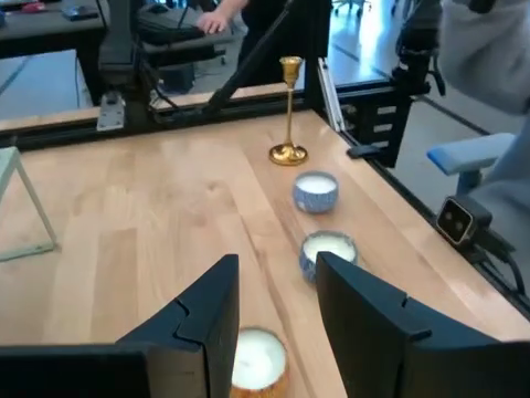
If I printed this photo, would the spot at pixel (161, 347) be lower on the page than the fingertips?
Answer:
Yes.
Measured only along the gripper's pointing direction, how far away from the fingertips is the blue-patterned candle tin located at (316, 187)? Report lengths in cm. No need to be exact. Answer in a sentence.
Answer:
In the gripper's forward direction, the gap from the tips to the blue-patterned candle tin located at (316, 187) measures 36 centimeters.
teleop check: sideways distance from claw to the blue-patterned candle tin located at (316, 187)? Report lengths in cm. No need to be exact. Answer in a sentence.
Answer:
Lining my fingers up with the blue-patterned candle tin located at (316, 187) takes a sideways move of 9 centimeters to the right.
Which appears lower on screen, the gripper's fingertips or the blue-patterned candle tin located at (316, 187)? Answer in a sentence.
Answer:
The gripper's fingertips are lower in the camera image.
